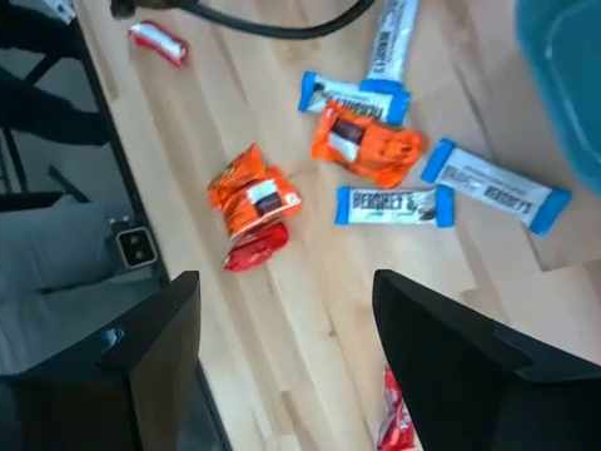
Query: Pulling the teal bin at (591, 39) toward the side edge of the photo it's closest to: right or left? Answer in JSON.
Result: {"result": "right"}
Query: If the orange-wrapped candy at (374, 149) switched sides relative to the gripper, would it end up on the camera's left? Answer in JSON.
Result: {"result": "yes"}
Query: Which vertical rule-of-thirds line is the teal bin at (591, 39) nearer to: left or right? Answer in JSON.
Result: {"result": "right"}
